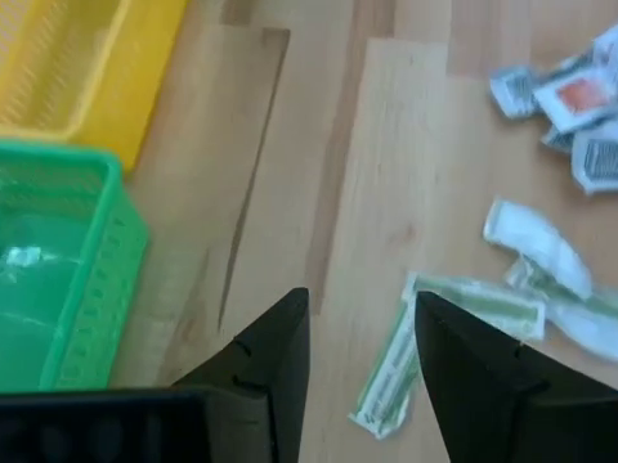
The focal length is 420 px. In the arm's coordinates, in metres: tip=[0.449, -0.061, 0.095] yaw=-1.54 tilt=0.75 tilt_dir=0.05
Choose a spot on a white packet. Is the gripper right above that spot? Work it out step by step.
White packet: at (519, 229)
Spot straight below the gripper: (356, 349)
Offset right in the picture ≈ 0.075 m
Offset up in the picture ≈ 0.050 m
Picture right, in the arm's axes = (cos(yaw), sin(yaw)) = (cos(-1.54), sin(-1.54)) = (0.031, -1.000)
Picture up, in the arm's axes = (-sin(yaw), cos(yaw)) = (1.000, 0.031)
Move = offset right · picture right + offset up · picture up = 0.075 · (0.031, -1.000) + 0.050 · (1.000, 0.031) = (0.052, -0.073) m
New position = tip + move = (0.449, -0.061) + (0.052, -0.073) = (0.501, -0.134) m
Length of the move = √(0.052² + (-0.073)²) = 0.090 m
Lined up (within 0.02 m)? 0.090 ≥ 0.02, so no
